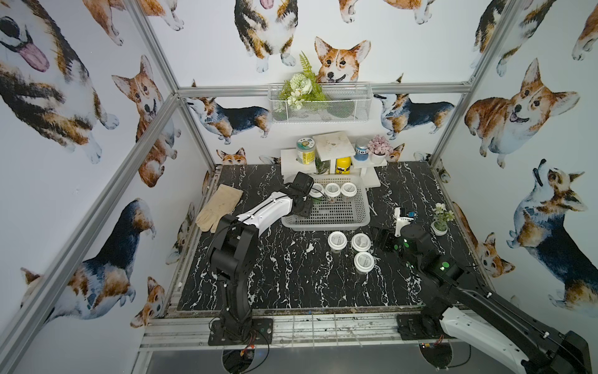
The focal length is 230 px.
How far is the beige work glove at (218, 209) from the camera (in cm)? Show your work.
Actual size ≈ 24.7 cm
Opposite edges: (201, 231), (235, 187)
Size in pixels = √((235 - 201)² + (231 - 187)²) = 56 px
Depth = focal length · actual size / size in pixels = 230 · 24.7 / 56 = 101.4 cm
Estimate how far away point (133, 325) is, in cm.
70.8
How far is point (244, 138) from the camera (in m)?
1.141
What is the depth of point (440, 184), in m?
1.216
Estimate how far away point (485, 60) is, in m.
0.859
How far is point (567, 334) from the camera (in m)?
0.430
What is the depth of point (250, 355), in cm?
74.1
